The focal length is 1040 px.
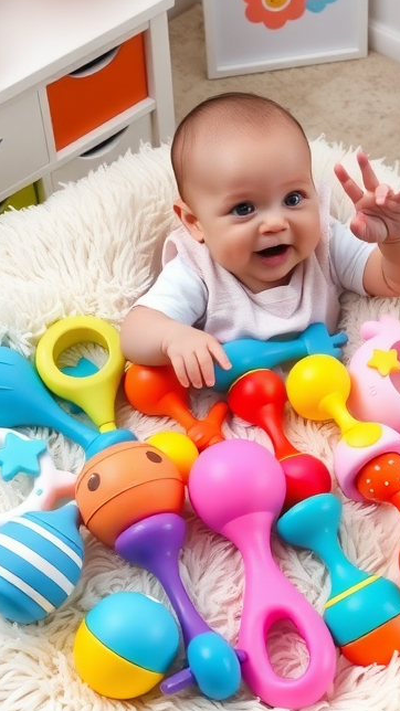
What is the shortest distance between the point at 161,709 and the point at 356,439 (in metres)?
0.32

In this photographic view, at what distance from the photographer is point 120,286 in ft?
4.01

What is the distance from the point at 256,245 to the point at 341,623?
40 centimetres

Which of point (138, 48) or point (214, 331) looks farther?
point (138, 48)

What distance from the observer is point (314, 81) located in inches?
74.0

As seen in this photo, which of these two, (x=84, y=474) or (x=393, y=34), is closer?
(x=84, y=474)

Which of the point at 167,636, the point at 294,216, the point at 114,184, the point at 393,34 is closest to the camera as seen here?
the point at 167,636

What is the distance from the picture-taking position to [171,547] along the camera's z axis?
100 centimetres

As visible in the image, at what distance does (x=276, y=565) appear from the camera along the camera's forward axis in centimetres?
101

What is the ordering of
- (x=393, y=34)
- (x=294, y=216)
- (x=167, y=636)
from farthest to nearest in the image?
(x=393, y=34)
(x=294, y=216)
(x=167, y=636)

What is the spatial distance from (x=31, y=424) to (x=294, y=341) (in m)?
0.31

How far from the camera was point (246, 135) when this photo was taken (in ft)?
3.53

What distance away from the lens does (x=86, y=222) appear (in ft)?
4.14

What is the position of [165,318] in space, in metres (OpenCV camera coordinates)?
(-0.04, -0.04, 1.13)

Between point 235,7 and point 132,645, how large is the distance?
1.29 m

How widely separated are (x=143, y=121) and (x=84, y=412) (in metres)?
0.59

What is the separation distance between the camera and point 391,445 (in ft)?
3.32

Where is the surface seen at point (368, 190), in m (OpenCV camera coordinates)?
(0.17, -0.17, 1.05)

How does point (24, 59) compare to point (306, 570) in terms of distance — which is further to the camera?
point (24, 59)

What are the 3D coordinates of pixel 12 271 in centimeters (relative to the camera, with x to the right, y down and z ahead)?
(-22, -10, 123)

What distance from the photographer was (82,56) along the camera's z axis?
139cm

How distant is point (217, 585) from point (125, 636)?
166 millimetres

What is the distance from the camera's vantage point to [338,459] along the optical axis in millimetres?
1041
